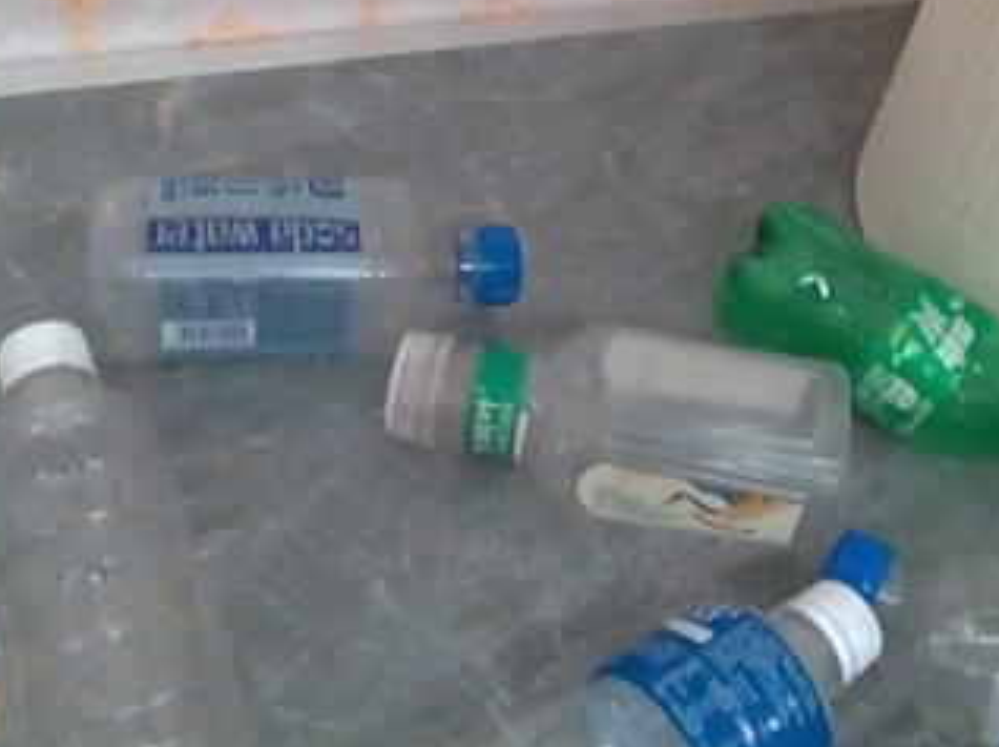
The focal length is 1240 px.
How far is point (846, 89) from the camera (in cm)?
66.2
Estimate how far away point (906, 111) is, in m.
0.545
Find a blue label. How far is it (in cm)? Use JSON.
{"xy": [720, 666], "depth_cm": 36.0}
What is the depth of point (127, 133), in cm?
54.6
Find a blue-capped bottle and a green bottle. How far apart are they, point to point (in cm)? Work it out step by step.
Blue-capped bottle: pixel (206, 266), depth ≈ 43.5 cm
Green bottle: pixel (943, 376), depth ≈ 46.8 cm
Offset across the image ≈ 27.3 cm
Depth offset = 46.8 - 43.5 = 3.3 cm
Total distance = sqrt(offset across the image^2 + depth offset^2) = sqrt(27.3^2 + 3.3^2) = 27.5 cm
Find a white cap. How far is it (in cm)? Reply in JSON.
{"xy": [39, 345], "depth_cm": 41.2}
